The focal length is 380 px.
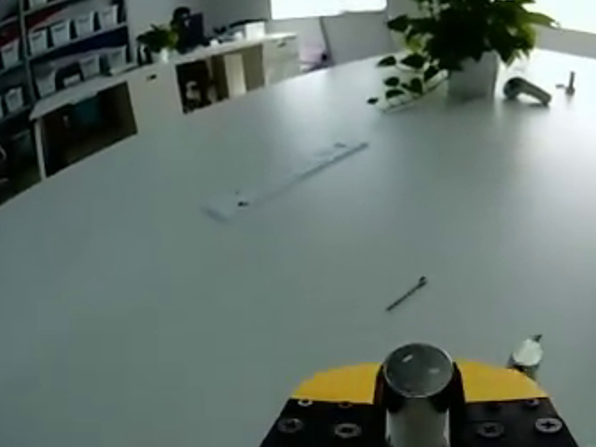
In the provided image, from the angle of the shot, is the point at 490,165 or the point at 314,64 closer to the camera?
the point at 490,165

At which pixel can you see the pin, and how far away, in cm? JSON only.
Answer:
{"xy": [419, 408], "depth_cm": 9.2}

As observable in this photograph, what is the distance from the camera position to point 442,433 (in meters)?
0.11

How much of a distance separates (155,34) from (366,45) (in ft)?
6.46

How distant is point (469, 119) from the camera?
685 millimetres

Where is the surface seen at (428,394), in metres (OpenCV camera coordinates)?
(0.032, 0.046, 0.089)

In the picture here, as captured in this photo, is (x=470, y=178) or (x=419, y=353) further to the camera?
(x=470, y=178)

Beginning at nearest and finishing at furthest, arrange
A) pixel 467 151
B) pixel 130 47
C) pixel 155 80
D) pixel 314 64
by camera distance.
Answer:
pixel 467 151 < pixel 155 80 < pixel 314 64 < pixel 130 47

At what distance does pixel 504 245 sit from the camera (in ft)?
1.16

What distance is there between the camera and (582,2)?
1528mm

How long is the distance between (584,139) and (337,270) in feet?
1.84

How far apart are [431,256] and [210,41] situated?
3.57 metres

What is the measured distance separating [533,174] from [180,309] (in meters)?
0.50

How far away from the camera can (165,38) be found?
2731 millimetres

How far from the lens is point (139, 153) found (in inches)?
31.16

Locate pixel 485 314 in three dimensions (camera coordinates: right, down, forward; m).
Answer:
(0.155, 0.081, 0.287)

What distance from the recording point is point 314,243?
419 mm

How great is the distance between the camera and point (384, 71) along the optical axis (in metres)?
1.17

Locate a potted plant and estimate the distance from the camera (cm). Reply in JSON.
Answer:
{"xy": [465, 25], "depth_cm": 71.8}
